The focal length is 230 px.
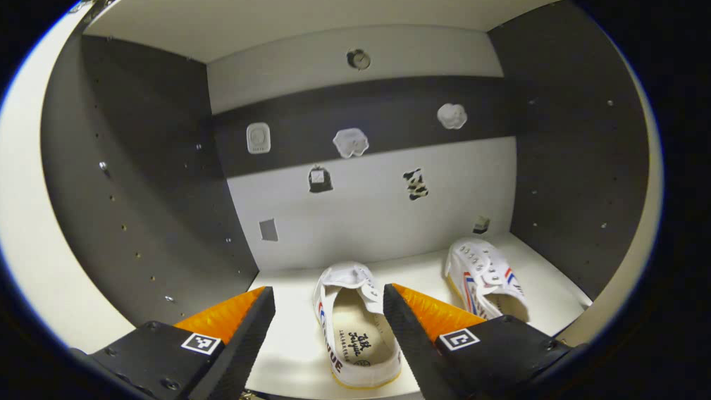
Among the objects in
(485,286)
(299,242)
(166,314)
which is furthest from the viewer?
(299,242)

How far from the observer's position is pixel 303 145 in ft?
0.97

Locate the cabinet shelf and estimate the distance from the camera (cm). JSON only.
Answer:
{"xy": [297, 350], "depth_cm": 20.4}

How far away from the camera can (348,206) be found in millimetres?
336

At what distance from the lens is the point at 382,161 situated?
312 millimetres

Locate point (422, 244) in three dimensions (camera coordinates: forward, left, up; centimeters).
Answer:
(37.1, -11.6, -8.6)

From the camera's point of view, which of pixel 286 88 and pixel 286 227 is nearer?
pixel 286 88

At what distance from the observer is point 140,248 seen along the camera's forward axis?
5.17 inches

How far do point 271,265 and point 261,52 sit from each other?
0.41 m

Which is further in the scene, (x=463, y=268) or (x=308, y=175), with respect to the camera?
(x=308, y=175)

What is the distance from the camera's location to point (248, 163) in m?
0.30

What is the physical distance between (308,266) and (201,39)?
0.44 m

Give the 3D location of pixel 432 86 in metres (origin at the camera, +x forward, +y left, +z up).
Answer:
(0.272, -0.117, 0.180)

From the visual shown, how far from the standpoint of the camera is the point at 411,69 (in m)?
0.26

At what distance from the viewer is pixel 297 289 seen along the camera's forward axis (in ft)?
1.07

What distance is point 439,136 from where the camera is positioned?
302 millimetres

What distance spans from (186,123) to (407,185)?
0.33 meters

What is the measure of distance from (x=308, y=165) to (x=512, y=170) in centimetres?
34.8
